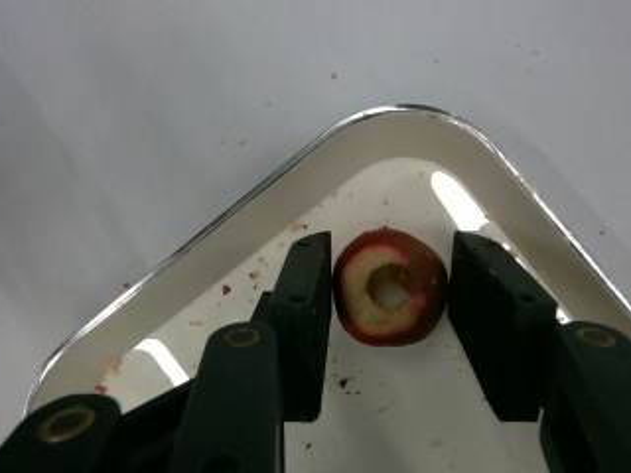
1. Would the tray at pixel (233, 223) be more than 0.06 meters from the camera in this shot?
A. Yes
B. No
A
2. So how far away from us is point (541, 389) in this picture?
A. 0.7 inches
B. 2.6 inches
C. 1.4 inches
B
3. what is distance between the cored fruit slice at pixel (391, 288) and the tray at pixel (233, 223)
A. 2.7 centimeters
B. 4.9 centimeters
B
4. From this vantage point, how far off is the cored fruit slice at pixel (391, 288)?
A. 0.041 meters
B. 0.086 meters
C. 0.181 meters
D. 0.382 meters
B
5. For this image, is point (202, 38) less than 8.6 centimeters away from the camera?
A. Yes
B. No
B
